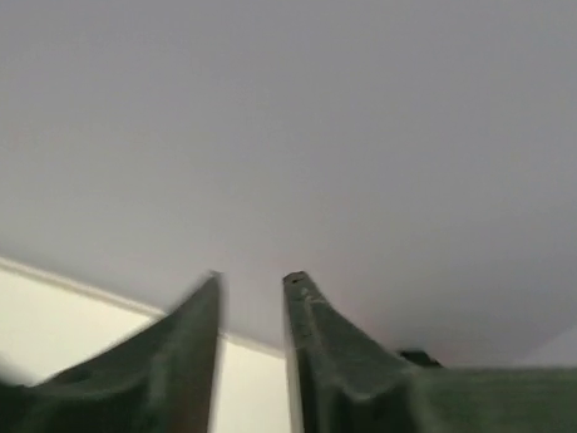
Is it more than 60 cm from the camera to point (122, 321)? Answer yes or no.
yes

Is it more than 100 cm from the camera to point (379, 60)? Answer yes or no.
no

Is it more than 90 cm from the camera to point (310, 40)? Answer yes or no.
no

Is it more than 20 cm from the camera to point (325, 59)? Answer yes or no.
yes

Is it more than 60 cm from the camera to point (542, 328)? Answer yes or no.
yes

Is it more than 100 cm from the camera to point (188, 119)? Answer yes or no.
no

